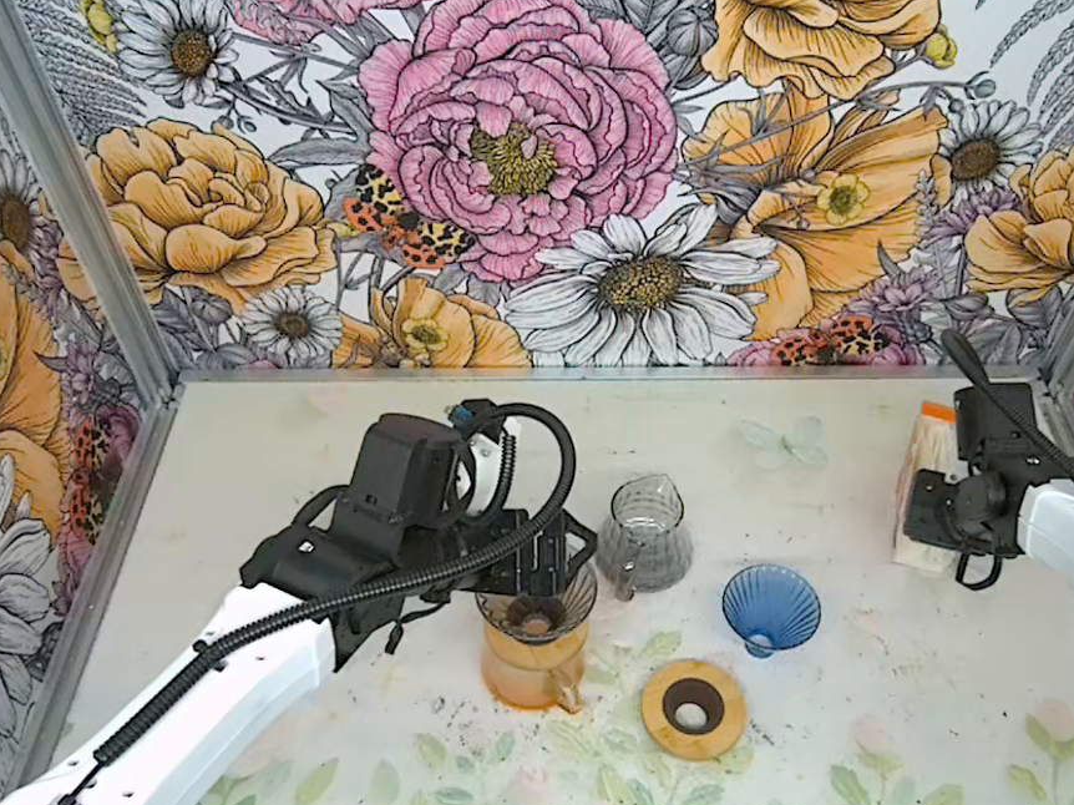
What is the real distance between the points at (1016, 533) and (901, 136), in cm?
52.7
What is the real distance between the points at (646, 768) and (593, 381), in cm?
54.1
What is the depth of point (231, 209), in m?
1.087
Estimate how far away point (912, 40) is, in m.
0.948
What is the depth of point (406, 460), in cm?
60.1
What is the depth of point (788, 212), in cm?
109.4
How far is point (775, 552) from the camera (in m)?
1.067
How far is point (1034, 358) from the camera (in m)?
1.274
